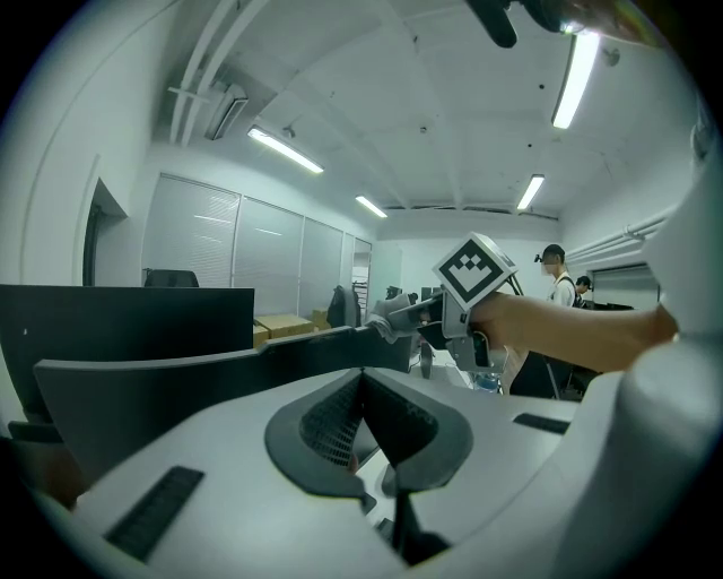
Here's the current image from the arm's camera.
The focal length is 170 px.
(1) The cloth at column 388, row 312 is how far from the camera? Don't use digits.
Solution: one foot
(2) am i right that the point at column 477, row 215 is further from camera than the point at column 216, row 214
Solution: yes
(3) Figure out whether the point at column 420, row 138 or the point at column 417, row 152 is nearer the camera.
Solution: the point at column 420, row 138
